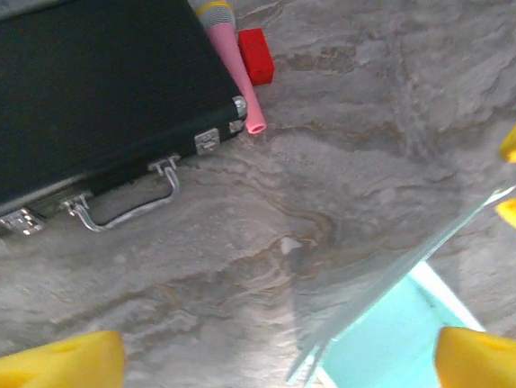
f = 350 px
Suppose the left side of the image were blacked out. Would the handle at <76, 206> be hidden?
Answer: yes
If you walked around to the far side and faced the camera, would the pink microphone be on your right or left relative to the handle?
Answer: left
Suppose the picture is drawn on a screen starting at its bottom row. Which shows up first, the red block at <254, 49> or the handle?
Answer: the handle
